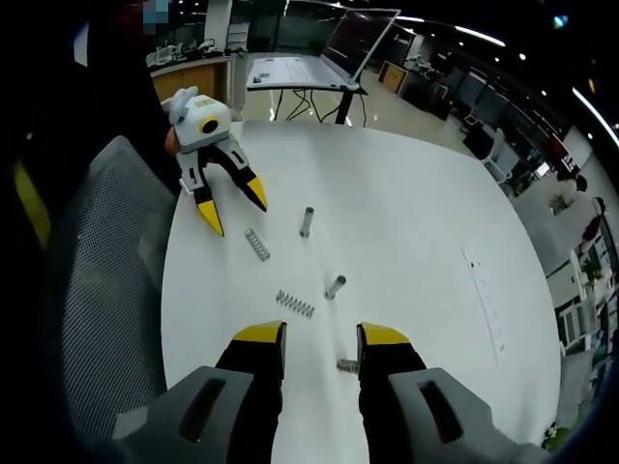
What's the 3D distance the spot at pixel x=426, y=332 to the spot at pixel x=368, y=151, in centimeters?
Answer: It comes to 44.6 centimeters.
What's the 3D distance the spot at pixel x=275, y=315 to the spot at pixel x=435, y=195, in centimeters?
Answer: It comes to 47.1 centimeters.
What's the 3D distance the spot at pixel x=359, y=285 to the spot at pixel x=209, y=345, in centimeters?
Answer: It comes to 22.6 centimeters.
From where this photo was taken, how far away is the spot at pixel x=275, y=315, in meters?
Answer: It's 0.247 meters away.
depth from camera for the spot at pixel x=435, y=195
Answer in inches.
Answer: The depth is 18.2 inches.
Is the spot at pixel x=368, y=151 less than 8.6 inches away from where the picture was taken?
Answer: No
